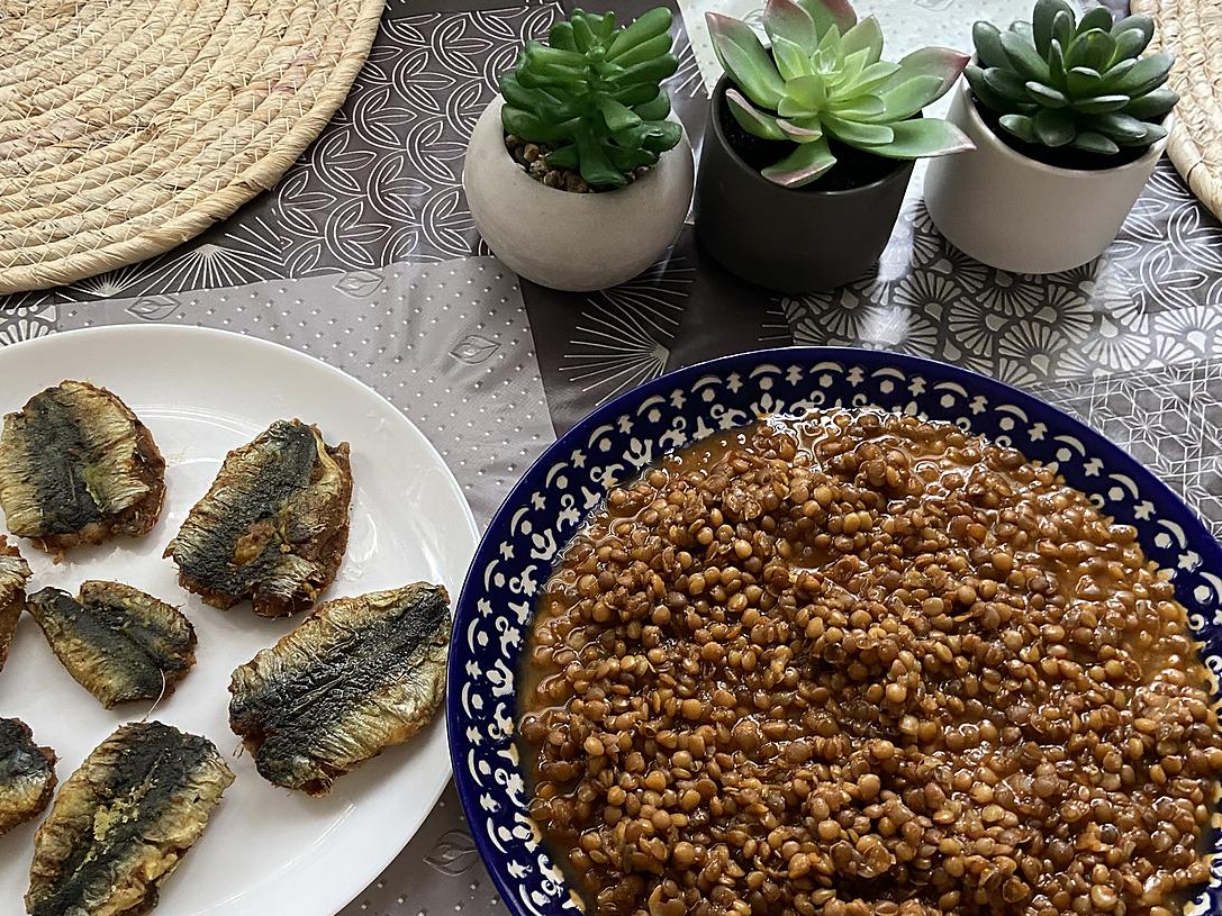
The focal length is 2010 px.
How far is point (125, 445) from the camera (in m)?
0.67
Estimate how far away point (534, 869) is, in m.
0.60
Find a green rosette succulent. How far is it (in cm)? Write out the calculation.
Position in the image: (831, 87)
Endpoints: (717, 51), (972, 144)
Size in pixels = sqrt((972 - 717)^2 + (144 - 51)^2) = 271 px
True size: about 9.2 cm
Depth = focal length * true size / size in pixels = 2010 * 9.2 / 271 = 68.2 cm
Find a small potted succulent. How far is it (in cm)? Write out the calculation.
Position in the image: (814, 141)
Endpoints: (768, 284), (850, 8)
Size in pixels = sqrt((850 - 768)^2 + (284 - 8)^2) = 288 px
True size: about 9.9 cm
Depth = focal length * true size / size in pixels = 2010 * 9.9 / 288 = 69.1 cm
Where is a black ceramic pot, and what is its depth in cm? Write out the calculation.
Position in the image: (789, 220)
Endpoints: (697, 191), (883, 247)
Size in pixels = sqrt((883 - 697)^2 + (247 - 191)^2) = 194 px
True size: about 6.8 cm
Depth = focal length * true size / size in pixels = 2010 * 6.8 / 194 = 70.5 cm
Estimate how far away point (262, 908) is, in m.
0.62
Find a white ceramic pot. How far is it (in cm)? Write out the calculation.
Position in the image: (1026, 200)
Endpoints: (922, 182), (1123, 220)
Size in pixels = sqrt((1123 - 922)^2 + (220 - 182)^2) = 205 px
True size: about 7.4 cm
Depth = focal length * true size / size in pixels = 2010 * 7.4 / 205 = 72.6 cm
